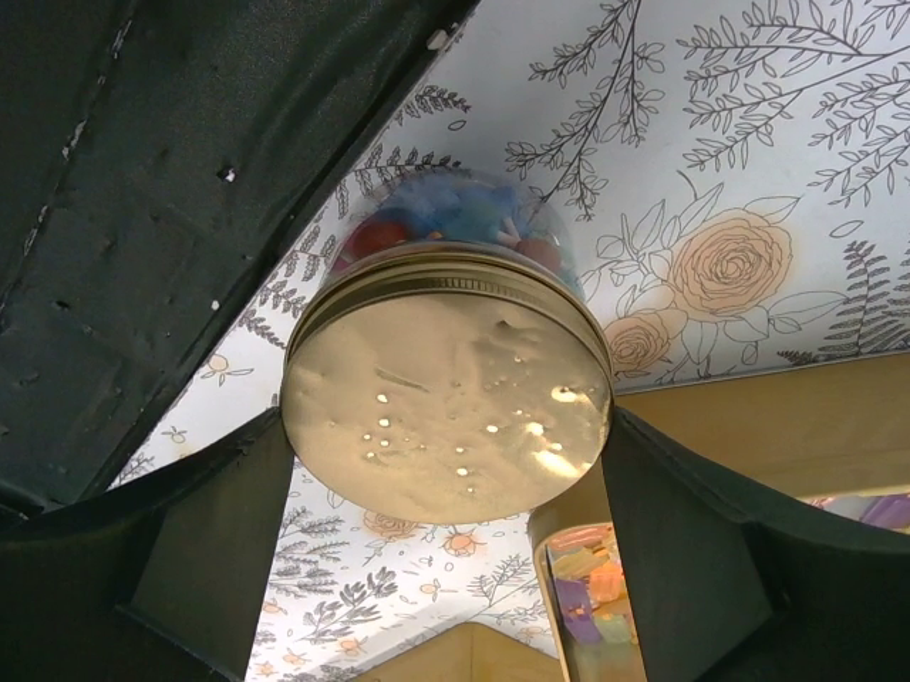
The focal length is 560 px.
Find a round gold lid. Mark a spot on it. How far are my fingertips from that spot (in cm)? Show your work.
Where the fingertips would meet: pixel (450, 419), depth ≈ 14.9 cm
Round gold lid: pixel (447, 397), depth ≈ 12.8 cm
Forward = object depth − fingertip depth = 12.8 − 14.9 = -2.1 cm
Right of the fingertips ≈ -0.1 cm
Down from the fingertips ≈ -0.8 cm
Straight-line distance = √(forward² + right² + down²) = √((-2.1)² + (-0.1)² + (-0.8)²) = 2.2 cm
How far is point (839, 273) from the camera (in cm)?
18.4
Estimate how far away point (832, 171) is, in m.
0.164
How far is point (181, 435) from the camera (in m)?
0.243
